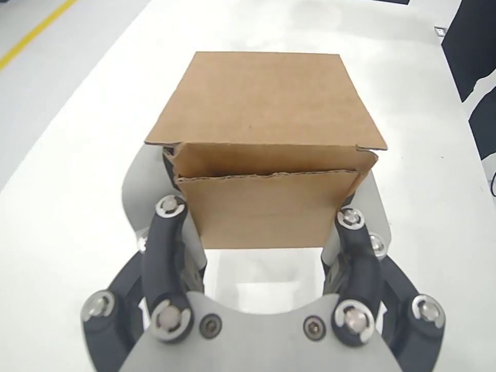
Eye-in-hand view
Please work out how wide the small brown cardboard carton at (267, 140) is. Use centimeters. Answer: approximately 7.3 centimeters
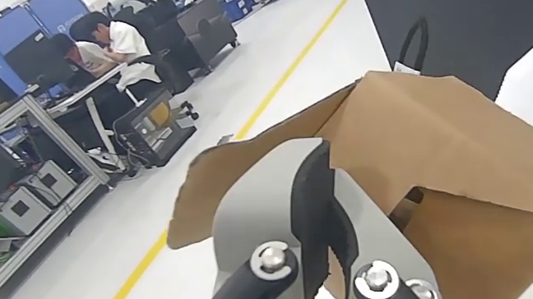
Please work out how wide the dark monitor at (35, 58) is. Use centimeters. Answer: approximately 36.8 centimeters
